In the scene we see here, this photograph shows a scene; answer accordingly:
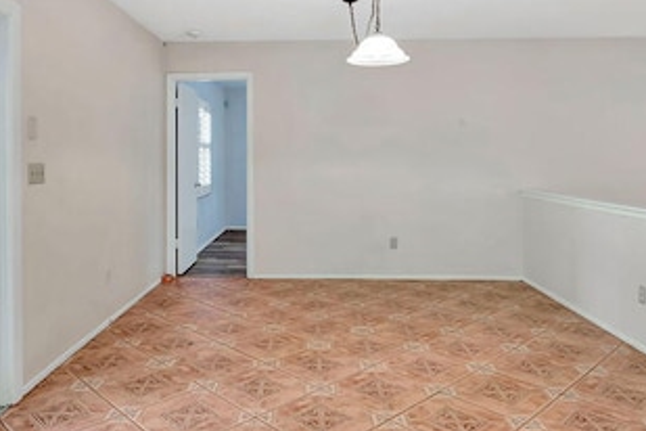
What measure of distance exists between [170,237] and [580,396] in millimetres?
3810

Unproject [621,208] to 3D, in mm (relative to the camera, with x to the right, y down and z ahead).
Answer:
(2164, -96, 3581)

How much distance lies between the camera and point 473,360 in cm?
324

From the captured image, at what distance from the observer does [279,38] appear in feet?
15.4

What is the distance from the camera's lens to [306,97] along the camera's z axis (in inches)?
194

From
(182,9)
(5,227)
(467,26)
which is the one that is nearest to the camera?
(5,227)

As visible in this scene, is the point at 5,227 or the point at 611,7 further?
the point at 611,7

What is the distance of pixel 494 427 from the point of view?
8.16ft

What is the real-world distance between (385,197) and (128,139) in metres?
2.68

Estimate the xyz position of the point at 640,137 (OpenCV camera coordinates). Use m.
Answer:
(3.29, -0.88, 5.03)

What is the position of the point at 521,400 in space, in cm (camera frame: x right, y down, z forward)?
(106, 97, 276)

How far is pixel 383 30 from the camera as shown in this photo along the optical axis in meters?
4.48

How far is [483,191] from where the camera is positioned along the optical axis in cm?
511

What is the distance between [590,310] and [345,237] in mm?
2279

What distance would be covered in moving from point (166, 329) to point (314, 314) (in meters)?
1.20

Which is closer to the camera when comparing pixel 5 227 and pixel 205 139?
pixel 5 227

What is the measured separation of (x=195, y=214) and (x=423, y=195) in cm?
261

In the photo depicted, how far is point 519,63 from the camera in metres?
4.92

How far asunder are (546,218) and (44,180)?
4.26m

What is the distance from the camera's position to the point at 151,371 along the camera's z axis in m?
2.97

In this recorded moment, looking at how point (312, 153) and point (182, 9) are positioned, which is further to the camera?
point (312, 153)

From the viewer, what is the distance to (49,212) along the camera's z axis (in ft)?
9.12

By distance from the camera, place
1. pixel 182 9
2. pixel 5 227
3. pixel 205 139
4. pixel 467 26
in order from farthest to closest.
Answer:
1. pixel 205 139
2. pixel 467 26
3. pixel 182 9
4. pixel 5 227
